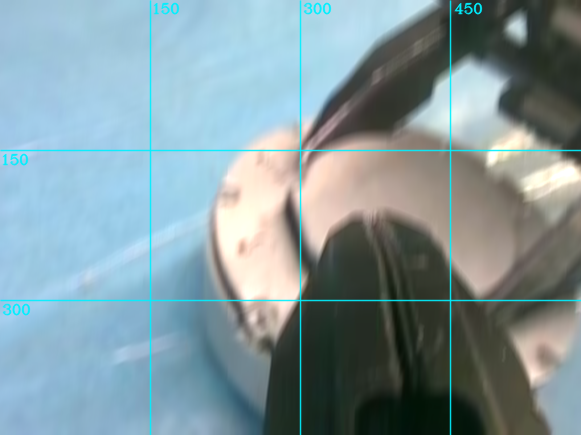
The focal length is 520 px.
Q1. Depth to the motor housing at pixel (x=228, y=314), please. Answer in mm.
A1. 112 millimetres

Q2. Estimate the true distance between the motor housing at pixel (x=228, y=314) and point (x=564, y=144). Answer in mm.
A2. 107 millimetres

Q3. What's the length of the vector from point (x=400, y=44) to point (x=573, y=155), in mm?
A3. 61 millimetres

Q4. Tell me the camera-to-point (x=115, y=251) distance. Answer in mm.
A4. 159 millimetres

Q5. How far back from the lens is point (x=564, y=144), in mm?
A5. 146 millimetres

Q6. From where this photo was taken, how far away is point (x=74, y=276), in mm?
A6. 151 millimetres

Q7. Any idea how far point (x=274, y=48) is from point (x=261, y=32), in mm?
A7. 15 millimetres

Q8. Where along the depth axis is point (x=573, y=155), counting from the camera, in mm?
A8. 146 millimetres

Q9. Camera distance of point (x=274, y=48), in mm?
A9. 243 millimetres

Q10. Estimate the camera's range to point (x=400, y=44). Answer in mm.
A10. 137 millimetres

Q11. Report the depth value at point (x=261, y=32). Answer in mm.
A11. 250 millimetres

